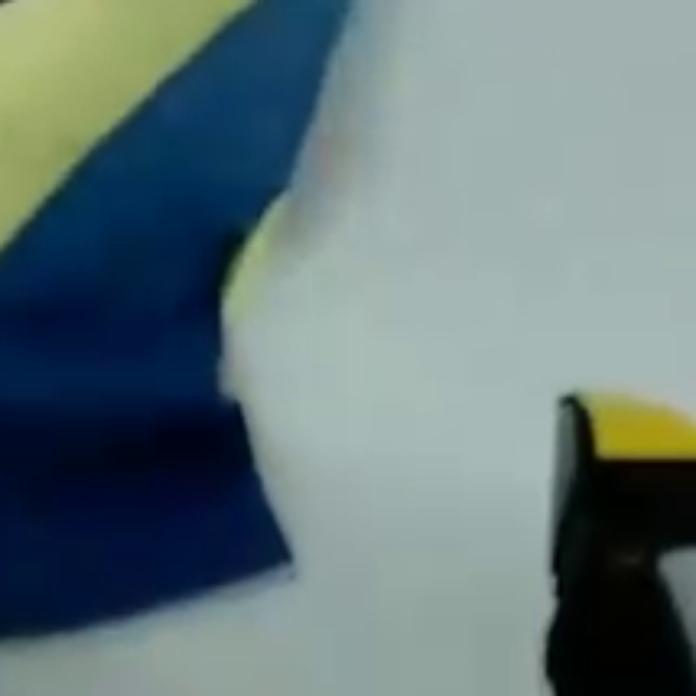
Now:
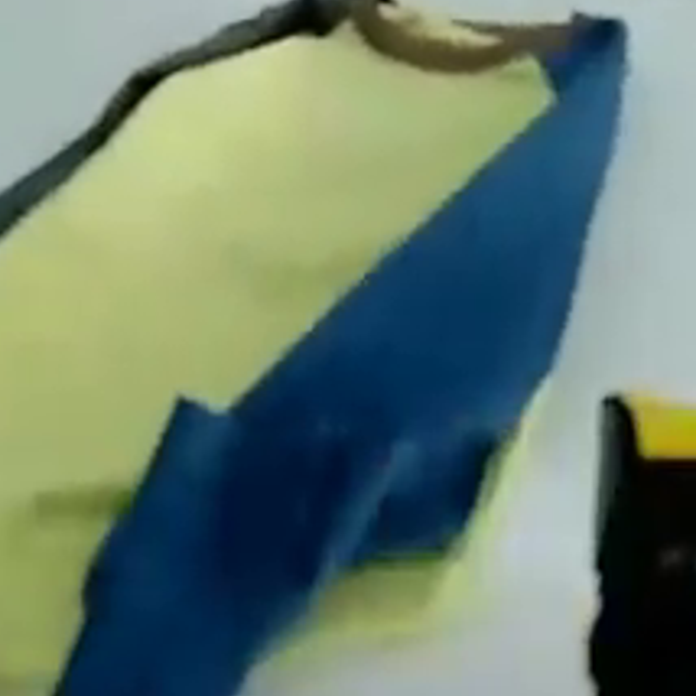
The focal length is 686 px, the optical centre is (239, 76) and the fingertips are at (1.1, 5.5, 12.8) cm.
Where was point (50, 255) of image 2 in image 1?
out of view
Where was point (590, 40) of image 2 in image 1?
out of view
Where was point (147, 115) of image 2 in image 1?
out of view
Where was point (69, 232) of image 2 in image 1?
out of view
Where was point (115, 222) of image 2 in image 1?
out of view
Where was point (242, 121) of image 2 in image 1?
[38, 41]
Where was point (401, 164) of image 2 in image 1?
[163, 48]
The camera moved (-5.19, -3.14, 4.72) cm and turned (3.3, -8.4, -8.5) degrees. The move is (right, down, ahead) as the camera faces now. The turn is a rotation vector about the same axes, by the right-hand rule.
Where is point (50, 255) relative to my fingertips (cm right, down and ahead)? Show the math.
In image 1: out of view, so can't triangulate
Estimated depth ≈ 26.2 cm
Right of the camera ≈ -7.6 cm
Down from the camera ≈ 7.2 cm
From the fingertips = (right, down, depth) - fingertips = (-7.6, 7.2, 26.2) - (1.1, 5.5, 12.8) = (-8.7, 1.7, 13.4) cm
If I closed now, would that point be between the fingertips? no
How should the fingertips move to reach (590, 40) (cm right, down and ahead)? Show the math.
In image 1: out of view, so can't triangulate
Estimated depth ≈ 29.8 cm
Right of the camera ≈ 16.8 cm
Down from the camera ≈ -1.7 cm
From the fingertips = (right, down, depth) - fingertips = (16.8, -1.7, 29.8) - (1.1, 5.5, 12.8) = (15.7, -7.2, 17.0) cm
If I closed now, would that point be between the fingertips? no
